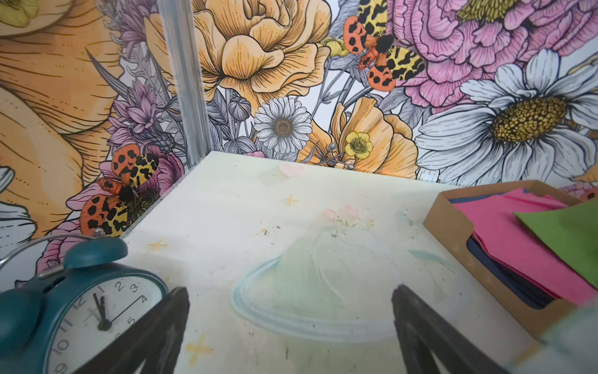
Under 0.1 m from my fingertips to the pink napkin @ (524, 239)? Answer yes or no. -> no
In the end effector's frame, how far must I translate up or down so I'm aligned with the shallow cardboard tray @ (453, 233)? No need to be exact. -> The up/down offset of the shallow cardboard tray @ (453, 233) from the tool axis, in the gripper's frame, is 0.10 m down.
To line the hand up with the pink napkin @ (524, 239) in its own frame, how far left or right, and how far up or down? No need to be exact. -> The alignment correction needed for the pink napkin @ (524, 239) in the gripper's own frame is 0.28 m right and 0.09 m down.
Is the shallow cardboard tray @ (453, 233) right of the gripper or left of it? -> For the shallow cardboard tray @ (453, 233), it's right.
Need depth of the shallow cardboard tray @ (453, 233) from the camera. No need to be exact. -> The camera is 0.28 m from the shallow cardboard tray @ (453, 233).
